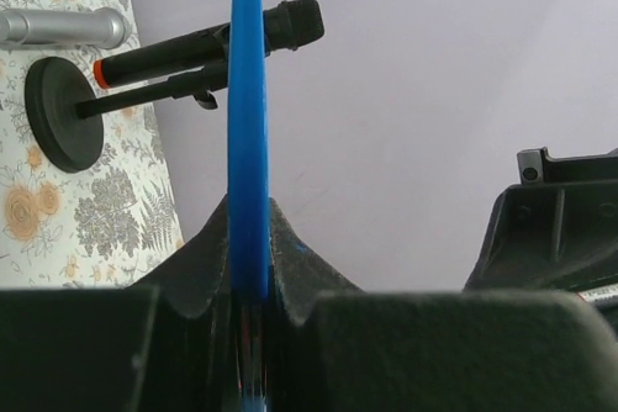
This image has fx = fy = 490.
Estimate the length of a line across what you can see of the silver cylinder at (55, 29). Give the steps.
Real span ≈ 3.0 cm
Edge pixels: (55, 11), (55, 45)
Span in the image = 45 - 11 = 34 px
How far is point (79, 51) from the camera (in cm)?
54.1
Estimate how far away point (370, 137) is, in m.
0.760
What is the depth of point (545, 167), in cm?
21.4
